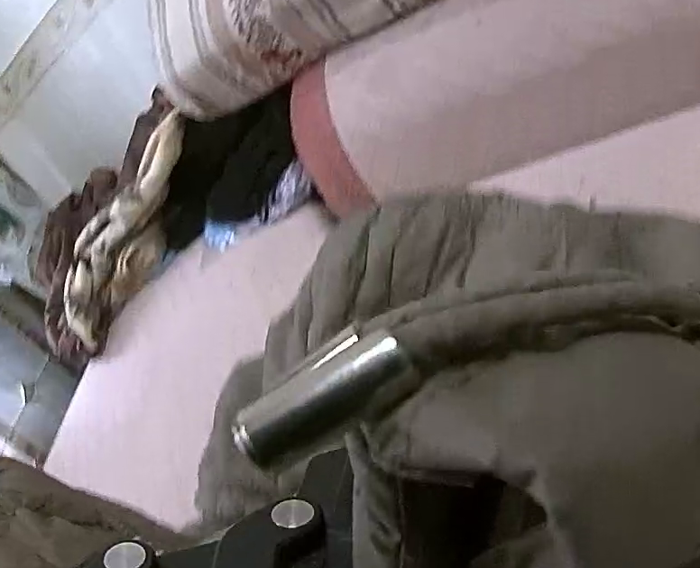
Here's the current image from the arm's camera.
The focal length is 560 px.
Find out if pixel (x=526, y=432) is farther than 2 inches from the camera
yes
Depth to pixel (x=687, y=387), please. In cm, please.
I'd estimate 6.9 centimeters.
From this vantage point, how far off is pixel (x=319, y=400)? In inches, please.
Around 3.0 inches.
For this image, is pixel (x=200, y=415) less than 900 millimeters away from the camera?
yes
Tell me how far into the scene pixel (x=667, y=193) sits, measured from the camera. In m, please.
Estimated at 0.463 meters.
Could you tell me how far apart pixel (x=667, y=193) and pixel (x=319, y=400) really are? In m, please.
About 0.503 meters.
